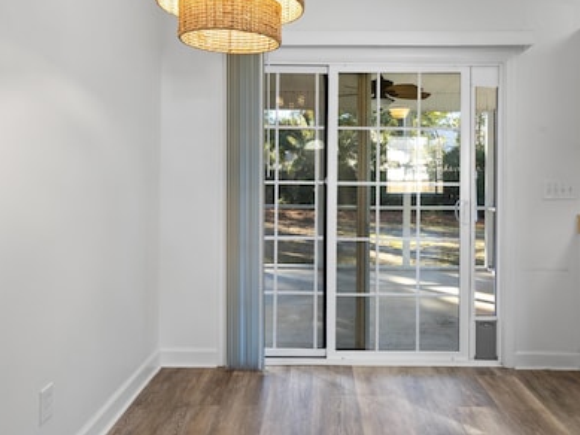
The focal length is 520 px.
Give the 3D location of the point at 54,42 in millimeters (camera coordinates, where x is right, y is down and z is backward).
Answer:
(-878, -655, -1944)

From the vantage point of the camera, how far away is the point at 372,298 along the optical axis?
11.7 ft

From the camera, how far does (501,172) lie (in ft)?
11.3

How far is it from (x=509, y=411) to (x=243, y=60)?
2.54 m

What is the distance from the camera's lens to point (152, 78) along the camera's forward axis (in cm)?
320

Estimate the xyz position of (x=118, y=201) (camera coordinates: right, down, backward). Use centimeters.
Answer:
(-87, -8, -269)

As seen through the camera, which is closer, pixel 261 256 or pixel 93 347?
pixel 93 347

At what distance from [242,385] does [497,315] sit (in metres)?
1.73

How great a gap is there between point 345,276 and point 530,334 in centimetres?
126

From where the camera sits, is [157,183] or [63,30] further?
[157,183]

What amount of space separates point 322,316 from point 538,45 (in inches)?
90.9

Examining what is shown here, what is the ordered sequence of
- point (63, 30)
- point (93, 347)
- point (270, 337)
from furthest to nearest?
point (270, 337) → point (93, 347) → point (63, 30)

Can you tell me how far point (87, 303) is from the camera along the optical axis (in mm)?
2331

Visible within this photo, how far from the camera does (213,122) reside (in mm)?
3408

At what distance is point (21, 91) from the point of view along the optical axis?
5.69 feet

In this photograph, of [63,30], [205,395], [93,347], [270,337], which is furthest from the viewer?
[270,337]

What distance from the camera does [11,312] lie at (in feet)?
5.63

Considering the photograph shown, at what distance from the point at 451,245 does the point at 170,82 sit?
216 cm

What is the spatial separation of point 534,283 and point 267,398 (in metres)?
1.88

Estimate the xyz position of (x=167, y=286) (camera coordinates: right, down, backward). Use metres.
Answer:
(-0.79, 0.45, -3.49)

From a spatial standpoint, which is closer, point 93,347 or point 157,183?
point 93,347

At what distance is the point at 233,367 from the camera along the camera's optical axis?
11.3 feet

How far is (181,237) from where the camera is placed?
11.4ft
